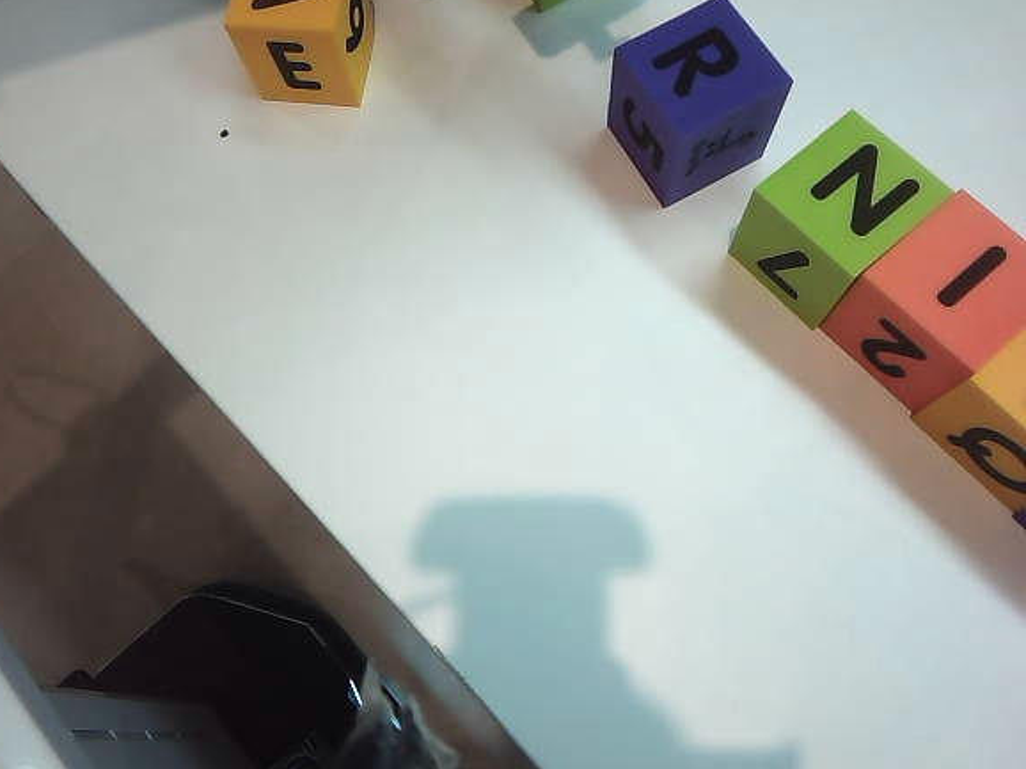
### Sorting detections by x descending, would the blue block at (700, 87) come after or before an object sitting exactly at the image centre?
before

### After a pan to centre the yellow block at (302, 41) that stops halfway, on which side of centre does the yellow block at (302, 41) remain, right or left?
left

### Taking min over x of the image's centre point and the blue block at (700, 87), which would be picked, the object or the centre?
the centre

